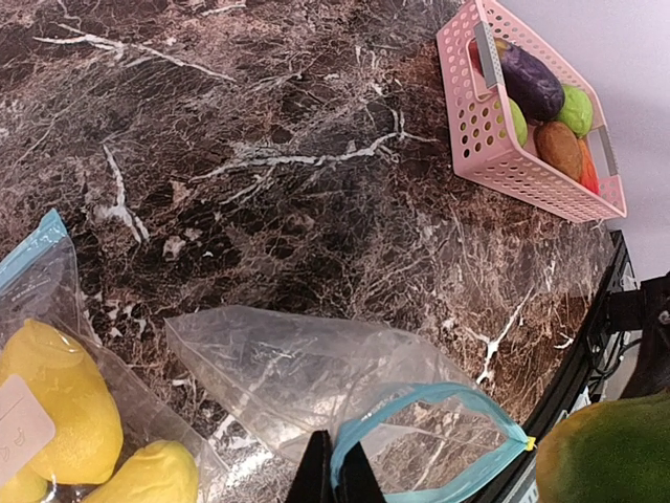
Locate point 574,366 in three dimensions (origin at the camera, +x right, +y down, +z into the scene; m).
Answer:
(0.331, 0.151, 0.384)

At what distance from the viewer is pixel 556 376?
36.1cm

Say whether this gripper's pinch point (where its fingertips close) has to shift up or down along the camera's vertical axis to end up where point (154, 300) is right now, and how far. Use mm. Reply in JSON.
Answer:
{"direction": "up", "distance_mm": 26}

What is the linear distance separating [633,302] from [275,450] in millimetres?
520

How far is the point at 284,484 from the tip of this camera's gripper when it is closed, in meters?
0.159

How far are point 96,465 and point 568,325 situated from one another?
0.501 meters

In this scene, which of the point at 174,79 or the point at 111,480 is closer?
the point at 111,480

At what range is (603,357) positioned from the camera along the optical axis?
419mm

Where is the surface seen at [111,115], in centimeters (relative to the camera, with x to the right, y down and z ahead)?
(-14.4, -9.2, 19.9)

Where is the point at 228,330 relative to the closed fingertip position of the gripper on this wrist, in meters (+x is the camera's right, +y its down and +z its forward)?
(-0.062, -0.006, 0.120)

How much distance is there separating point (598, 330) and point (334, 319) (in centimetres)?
43.5

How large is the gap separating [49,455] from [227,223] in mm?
170

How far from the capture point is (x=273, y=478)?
0.680ft

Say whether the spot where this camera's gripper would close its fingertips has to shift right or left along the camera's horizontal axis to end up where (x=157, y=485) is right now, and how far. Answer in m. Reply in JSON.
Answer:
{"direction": "left", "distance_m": 0.086}

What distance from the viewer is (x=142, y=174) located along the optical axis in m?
0.205

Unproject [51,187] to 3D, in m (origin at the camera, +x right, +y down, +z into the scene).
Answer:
(-0.171, -0.041, 0.176)

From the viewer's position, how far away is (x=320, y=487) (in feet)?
0.209

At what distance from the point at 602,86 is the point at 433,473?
648mm

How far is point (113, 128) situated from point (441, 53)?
1.110 feet

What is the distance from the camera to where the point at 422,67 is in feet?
1.113

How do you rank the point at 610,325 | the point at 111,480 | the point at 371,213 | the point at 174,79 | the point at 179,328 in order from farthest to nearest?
1. the point at 610,325
2. the point at 371,213
3. the point at 174,79
4. the point at 179,328
5. the point at 111,480

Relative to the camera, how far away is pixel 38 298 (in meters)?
0.159

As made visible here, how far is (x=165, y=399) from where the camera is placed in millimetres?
189

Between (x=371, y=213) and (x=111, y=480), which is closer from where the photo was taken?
(x=111, y=480)

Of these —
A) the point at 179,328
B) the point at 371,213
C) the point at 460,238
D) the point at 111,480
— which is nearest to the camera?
the point at 111,480

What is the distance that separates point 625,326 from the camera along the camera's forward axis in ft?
1.300

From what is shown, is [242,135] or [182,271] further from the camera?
[242,135]
